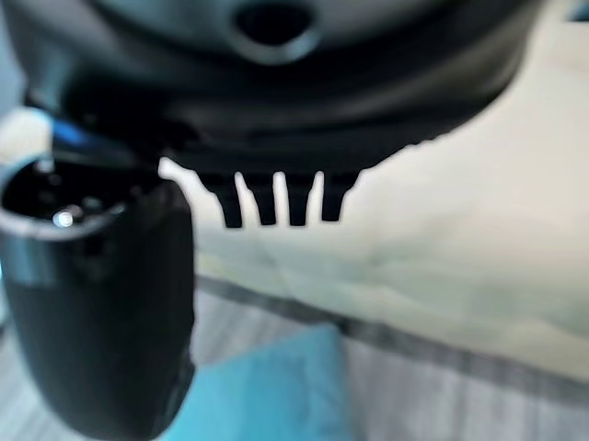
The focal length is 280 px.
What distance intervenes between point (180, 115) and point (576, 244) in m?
0.326

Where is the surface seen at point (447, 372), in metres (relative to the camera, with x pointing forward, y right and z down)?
(0.502, 0.279, 0.258)

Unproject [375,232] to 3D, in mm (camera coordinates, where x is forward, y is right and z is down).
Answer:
(326, 97, 3)

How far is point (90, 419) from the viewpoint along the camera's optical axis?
69 mm

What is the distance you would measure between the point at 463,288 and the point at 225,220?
297 millimetres

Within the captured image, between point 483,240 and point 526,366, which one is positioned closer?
point 483,240

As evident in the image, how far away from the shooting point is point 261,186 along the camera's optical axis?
0.352 feet

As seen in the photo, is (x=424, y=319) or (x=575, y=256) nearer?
(x=575, y=256)

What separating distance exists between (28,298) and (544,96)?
461 millimetres

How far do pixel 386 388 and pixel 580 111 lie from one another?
1.635 feet

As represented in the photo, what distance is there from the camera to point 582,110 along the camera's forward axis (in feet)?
0.949

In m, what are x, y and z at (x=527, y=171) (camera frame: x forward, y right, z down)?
(0.271, 0.230, -0.058)

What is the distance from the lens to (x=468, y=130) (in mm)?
324

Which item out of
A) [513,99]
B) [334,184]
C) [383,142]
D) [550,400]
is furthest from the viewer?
[550,400]

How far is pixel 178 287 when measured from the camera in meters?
0.073

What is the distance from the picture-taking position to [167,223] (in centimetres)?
6.7

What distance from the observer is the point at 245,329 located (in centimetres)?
67.9

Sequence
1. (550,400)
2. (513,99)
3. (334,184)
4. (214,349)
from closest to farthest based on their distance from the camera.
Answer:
(334,184) → (513,99) → (550,400) → (214,349)

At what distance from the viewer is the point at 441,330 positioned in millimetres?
453

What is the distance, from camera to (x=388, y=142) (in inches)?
2.53

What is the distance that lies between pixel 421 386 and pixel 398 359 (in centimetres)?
5.5

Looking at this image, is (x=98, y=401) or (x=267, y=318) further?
(x=267, y=318)

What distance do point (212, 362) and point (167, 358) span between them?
666mm
